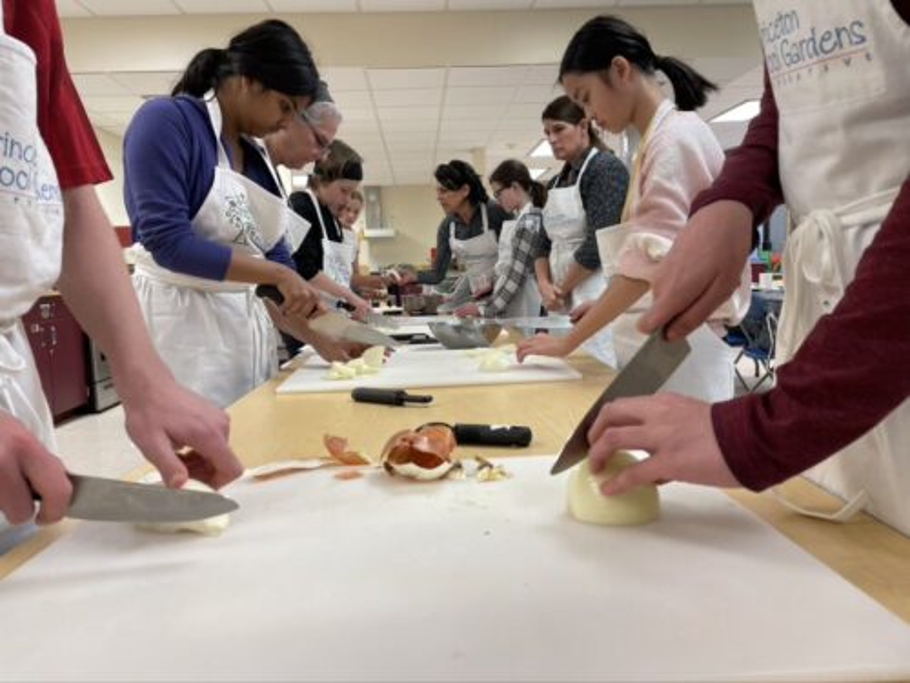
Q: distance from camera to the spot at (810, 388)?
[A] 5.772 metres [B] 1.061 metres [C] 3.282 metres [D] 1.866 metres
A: [B] 1.061 metres
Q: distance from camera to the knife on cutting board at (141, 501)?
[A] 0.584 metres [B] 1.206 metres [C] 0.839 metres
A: [B] 1.206 metres
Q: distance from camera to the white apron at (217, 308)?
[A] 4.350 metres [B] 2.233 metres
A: [B] 2.233 metres
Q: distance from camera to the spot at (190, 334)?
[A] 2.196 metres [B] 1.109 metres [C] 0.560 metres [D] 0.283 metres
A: [A] 2.196 metres
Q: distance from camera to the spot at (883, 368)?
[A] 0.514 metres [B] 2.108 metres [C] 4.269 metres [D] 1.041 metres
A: [D] 1.041 metres
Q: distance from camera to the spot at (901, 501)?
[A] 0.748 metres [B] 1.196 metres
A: [B] 1.196 metres
